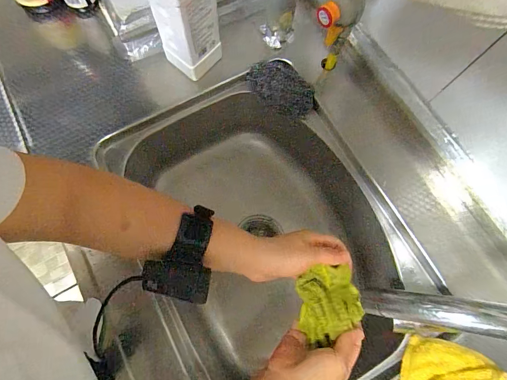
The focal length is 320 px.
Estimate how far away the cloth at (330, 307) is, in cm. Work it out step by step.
Opposite edges: (328, 265), (328, 347)
Real size ≈ 9.8 cm
Apparent size = 347 − 265 = 82 px
Depth = focal length × real size / apparent size = 320 × 9.8 / 82 = 38.2 cm
